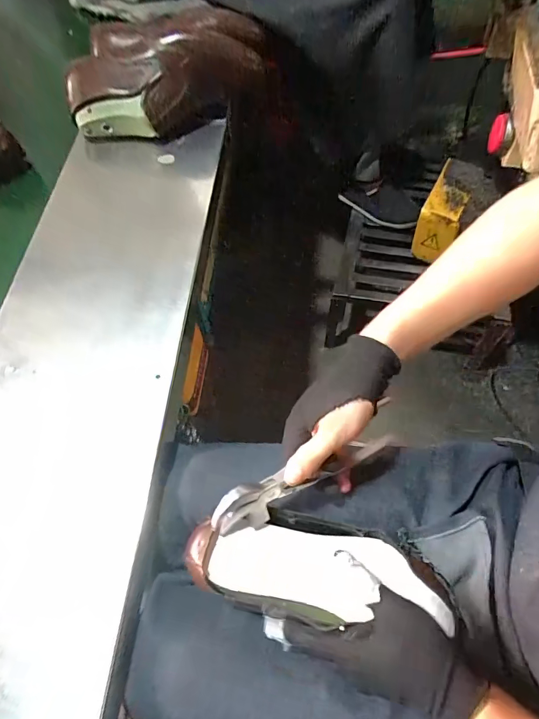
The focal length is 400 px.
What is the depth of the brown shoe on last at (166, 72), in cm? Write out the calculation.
Endpoints: (66, 92), (266, 61)
Physical size: about 29.6 cm
Apparent size = sqrt((266 - 66)^2 + (92 - 61)^2) = 202 px
Distance = focal length * physical size / apparent size = 400 * 29.6 / 202 = 58.6 cm
